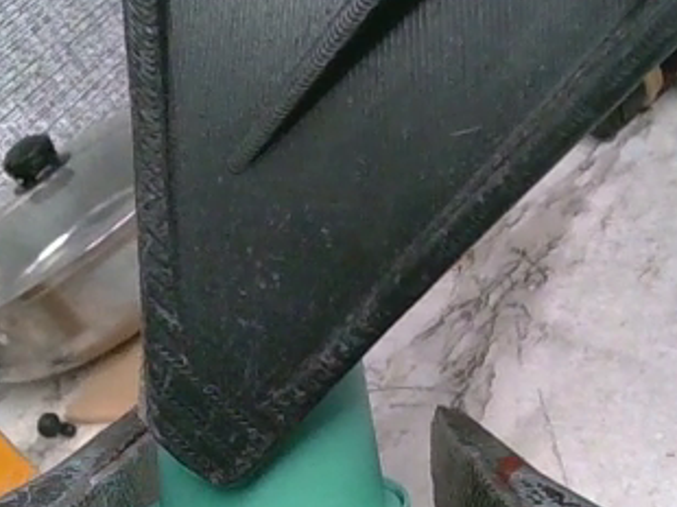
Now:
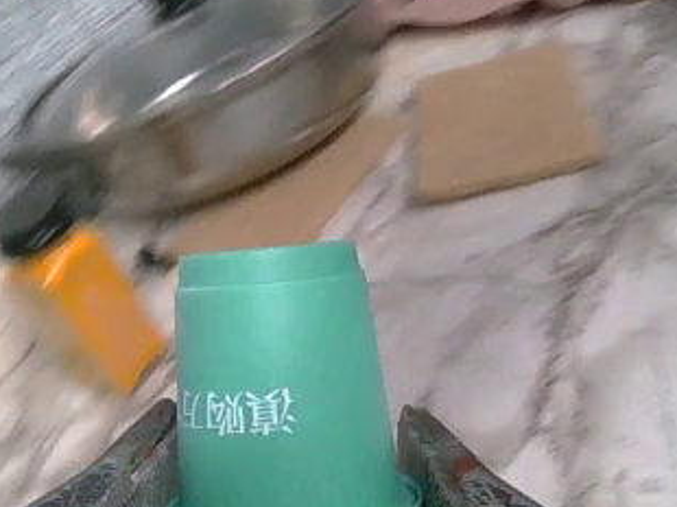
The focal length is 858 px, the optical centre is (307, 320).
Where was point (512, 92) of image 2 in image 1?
hidden
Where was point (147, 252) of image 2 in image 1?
[50, 416]
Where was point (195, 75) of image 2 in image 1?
[69, 233]
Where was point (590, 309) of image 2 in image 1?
[483, 403]
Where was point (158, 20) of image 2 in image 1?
[22, 187]
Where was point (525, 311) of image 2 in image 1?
[422, 416]
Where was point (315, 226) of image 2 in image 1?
hidden
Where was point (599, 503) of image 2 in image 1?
out of view
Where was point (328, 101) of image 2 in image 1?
hidden
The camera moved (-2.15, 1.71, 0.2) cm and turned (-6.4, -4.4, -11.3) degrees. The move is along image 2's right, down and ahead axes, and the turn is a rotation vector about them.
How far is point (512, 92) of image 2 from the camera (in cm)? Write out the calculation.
In image 1: hidden, so can't triangulate
Depth ≈ 52.8 cm
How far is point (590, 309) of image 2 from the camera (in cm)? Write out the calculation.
In image 1: (483, 403)
Lens distortion: small
Without the rotation = (483, 403) rotated by (6.4, 4.4, 11.3) degrees = (540, 348)
Parallax in x = 540 - 590 = -50 px
Pixels from centre = 540 - 307 = 233 px
Depth = (focal length · move right - pixels from centre · move ahead) / parallax = (858 · (-2.15) - 233 · 0.2) / (-50) = (-1844.7 - 46.6) / (-50) = -1891.3 / (-50) = 37.8 cm
